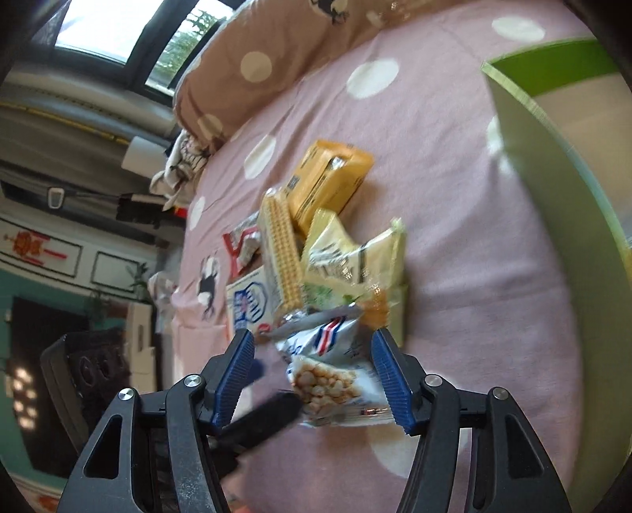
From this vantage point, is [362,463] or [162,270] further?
[162,270]

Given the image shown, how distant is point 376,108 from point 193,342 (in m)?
0.381

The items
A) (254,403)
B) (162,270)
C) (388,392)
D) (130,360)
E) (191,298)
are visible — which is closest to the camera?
(388,392)

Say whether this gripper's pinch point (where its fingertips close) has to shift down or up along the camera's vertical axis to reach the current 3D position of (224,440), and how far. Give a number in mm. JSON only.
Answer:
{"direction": "down", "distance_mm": 38}

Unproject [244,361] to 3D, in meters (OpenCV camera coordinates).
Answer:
(-0.030, 0.039, 0.097)

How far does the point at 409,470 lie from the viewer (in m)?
0.102

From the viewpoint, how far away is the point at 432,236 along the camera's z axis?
0.451 ft

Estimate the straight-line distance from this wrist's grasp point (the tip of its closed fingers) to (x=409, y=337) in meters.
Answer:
0.055

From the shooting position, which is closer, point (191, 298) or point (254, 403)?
point (254, 403)

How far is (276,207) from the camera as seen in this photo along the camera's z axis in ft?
0.622

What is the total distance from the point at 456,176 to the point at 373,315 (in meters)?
0.105

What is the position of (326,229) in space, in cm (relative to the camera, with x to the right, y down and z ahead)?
(0.8, -2.7, 16.1)

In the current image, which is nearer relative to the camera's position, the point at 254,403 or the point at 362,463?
the point at 362,463

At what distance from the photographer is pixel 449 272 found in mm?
125

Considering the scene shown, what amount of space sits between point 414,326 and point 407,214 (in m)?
0.073

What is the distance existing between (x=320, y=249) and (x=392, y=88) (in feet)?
0.596

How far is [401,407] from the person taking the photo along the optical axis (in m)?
0.071

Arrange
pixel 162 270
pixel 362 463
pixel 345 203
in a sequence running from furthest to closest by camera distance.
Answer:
pixel 162 270 → pixel 345 203 → pixel 362 463

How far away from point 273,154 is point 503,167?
0.876 ft

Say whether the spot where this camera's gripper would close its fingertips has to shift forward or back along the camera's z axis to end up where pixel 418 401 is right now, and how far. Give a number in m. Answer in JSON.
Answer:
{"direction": "back", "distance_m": 0.062}

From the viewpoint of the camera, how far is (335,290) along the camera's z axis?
0.475ft

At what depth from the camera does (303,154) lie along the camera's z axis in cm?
24.9

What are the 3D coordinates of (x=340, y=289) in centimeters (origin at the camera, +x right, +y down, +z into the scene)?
(1.5, 1.1, 14.2)

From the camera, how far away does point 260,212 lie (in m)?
0.206

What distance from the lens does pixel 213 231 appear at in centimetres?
35.8

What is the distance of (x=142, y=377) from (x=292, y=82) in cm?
214.2

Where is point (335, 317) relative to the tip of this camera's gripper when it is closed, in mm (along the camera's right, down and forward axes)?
(11, -10, 5)
